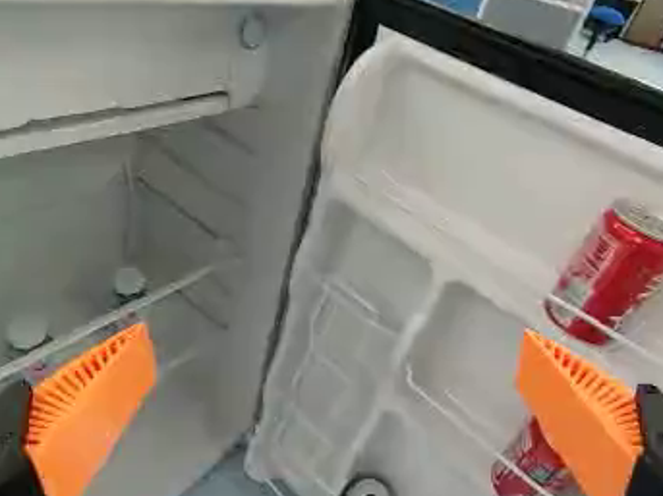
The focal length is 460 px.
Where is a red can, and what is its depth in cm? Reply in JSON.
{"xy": [621, 263], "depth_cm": 32.0}
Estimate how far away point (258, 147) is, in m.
0.577
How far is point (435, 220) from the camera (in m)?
0.447
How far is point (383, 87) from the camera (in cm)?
44.1
